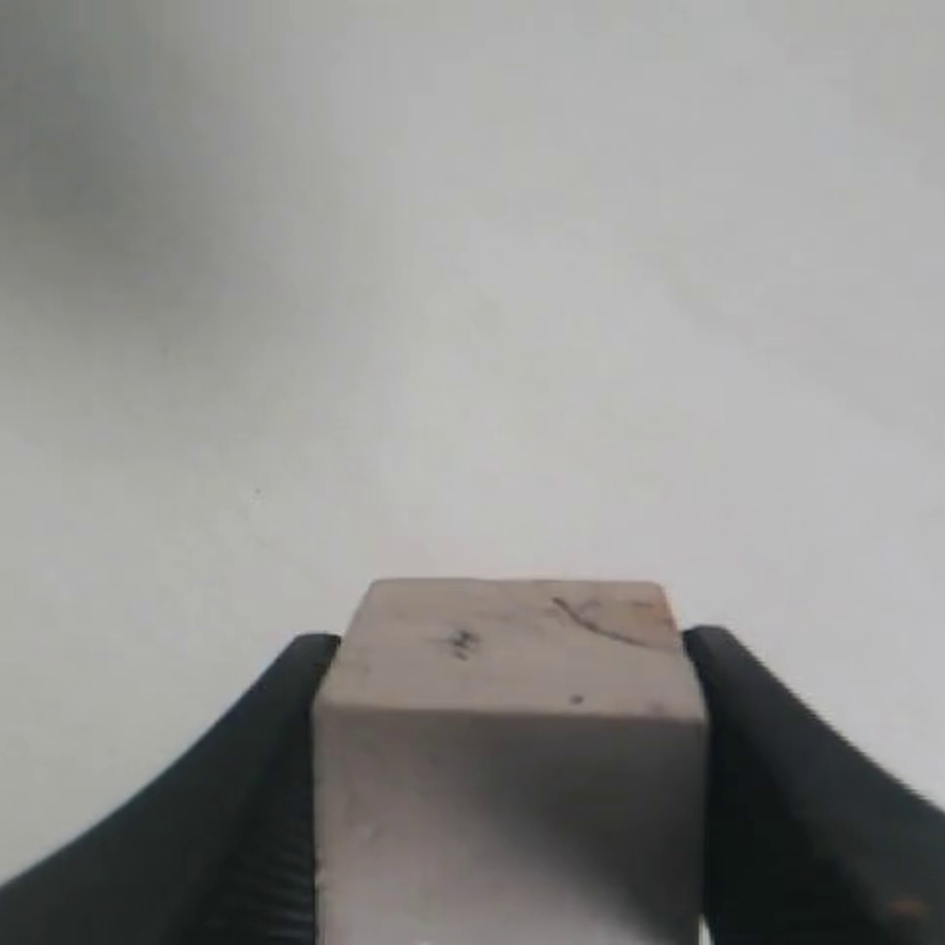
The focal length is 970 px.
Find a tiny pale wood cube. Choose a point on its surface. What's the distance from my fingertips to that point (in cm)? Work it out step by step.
Where the fingertips would meet: pixel (511, 708), depth ≈ 12.0 cm
Tiny pale wood cube: pixel (512, 727), depth ≈ 10.2 cm
Ahead = object depth - fingertip depth = 10.2 - 12.0 = -1.8 cm
Right of the fingertips ≈ 0.0 cm
Down from the fingertips ≈ -0.3 cm
Distance = √(ahead² + right² + down²) = √((-1.8)² + 0.0² + (-0.3)²) = 1.8 cm
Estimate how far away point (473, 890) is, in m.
0.106
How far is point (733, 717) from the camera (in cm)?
9.4
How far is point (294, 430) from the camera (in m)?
0.193
